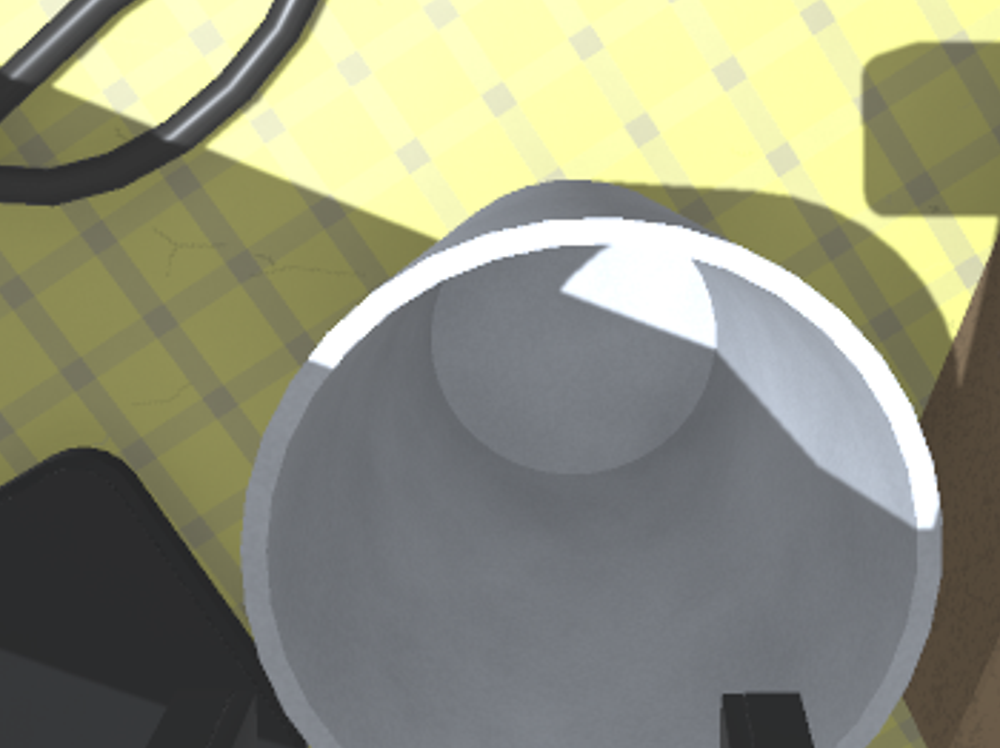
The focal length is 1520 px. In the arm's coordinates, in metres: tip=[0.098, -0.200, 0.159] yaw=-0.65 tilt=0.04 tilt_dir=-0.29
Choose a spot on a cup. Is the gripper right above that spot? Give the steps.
Cup: at (587, 503)
Going straight down, the gripper lands at: (510, 367)
Error right in the picture ~ 0.014 m
Error up in the picture ~ -0.022 m
Picture right, in the arm's axes = (cos(yaw), sin(yaw)) = (cos(-0.65), sin(-0.65)) = (0.796, -0.605)
Picture up, in the arm's axes = (-sin(yaw), cos(yaw)) = (0.605, 0.796)
Move = error right * picture right + error up * picture up = 0.014 * (0.796, -0.605) + (-0.022) * (0.605, 0.796) = (-0.002, -0.026) m
New position = tip + move = (0.098, -0.200) + (-0.002, -0.026) = (0.096, -0.226) m
Length of the move = sqrt((-0.002)**2 + (-0.026)**2) = 0.026 m
Lined up (within 0.02 m)? 0.026 >= 0.02, so no
